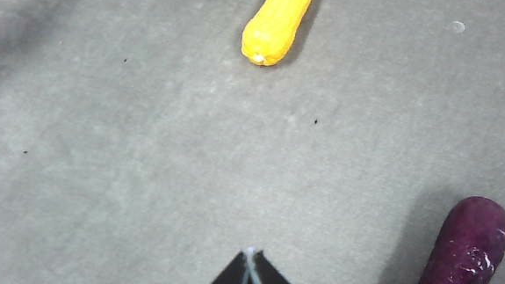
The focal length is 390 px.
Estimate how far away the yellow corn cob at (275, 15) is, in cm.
38.1
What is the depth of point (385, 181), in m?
0.329
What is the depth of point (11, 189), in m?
0.357
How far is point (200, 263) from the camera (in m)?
0.312
